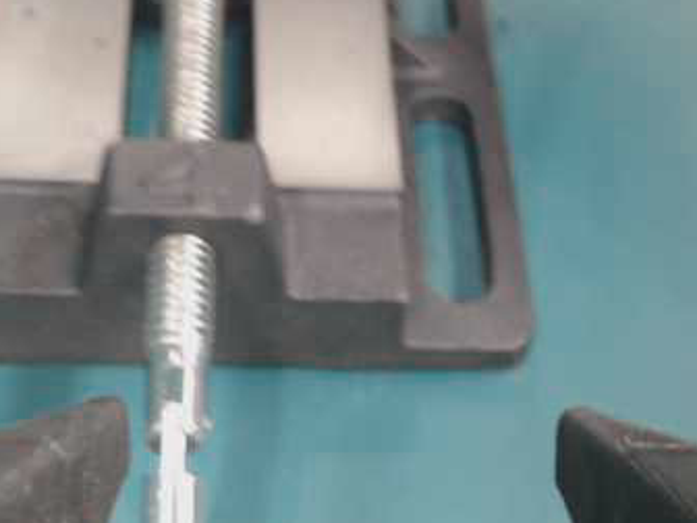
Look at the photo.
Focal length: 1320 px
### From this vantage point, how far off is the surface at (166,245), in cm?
27.0 cm

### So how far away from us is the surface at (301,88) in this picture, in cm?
32.6 cm

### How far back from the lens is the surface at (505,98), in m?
0.373 m

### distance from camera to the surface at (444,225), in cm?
34.3 cm

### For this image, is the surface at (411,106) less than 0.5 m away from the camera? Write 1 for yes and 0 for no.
1

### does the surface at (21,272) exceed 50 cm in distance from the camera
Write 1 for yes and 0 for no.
0

